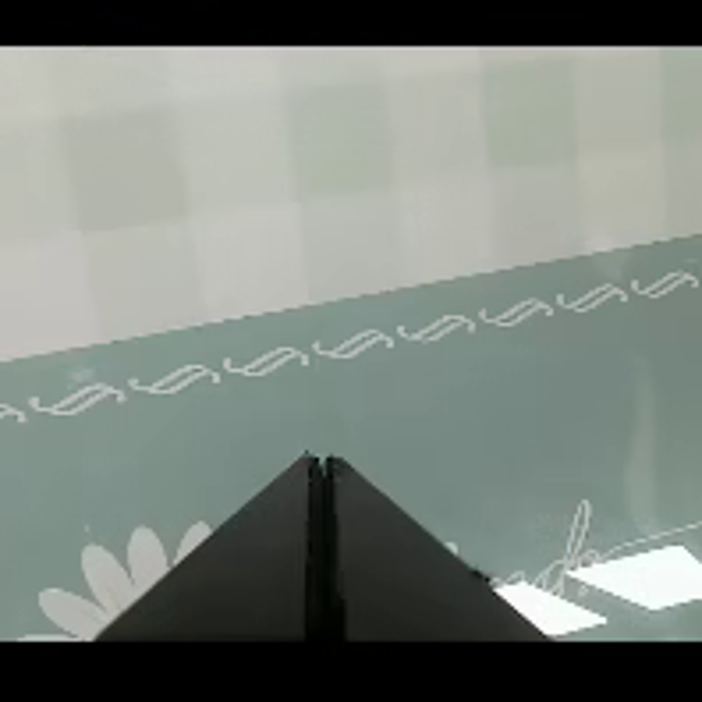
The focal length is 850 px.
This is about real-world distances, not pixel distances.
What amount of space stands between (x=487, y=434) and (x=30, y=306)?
0.186 metres

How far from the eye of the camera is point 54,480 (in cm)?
30.9

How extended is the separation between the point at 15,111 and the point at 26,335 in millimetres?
76

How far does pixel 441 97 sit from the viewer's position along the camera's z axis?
32.5 centimetres

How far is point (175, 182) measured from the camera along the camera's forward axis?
303 millimetres

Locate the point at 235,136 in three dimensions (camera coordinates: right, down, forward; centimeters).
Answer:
(-4.1, -7.7, 30.6)

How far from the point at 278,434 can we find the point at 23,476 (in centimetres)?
9.4

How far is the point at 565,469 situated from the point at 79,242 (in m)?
0.220

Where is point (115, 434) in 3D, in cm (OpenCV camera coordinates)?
(-8.7, 3.1, 31.3)

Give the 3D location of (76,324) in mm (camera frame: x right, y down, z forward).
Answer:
(-98, -9, 302)

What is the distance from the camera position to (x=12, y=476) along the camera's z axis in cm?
30.5

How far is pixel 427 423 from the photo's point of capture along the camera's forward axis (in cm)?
34.7

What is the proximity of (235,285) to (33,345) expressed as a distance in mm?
75

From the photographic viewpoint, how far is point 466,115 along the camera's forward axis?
12.95 inches

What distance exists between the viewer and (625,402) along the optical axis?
37.2 cm

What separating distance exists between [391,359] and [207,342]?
0.073 meters

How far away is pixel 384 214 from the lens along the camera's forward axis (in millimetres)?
327

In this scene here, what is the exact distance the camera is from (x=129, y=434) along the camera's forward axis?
0.314 metres
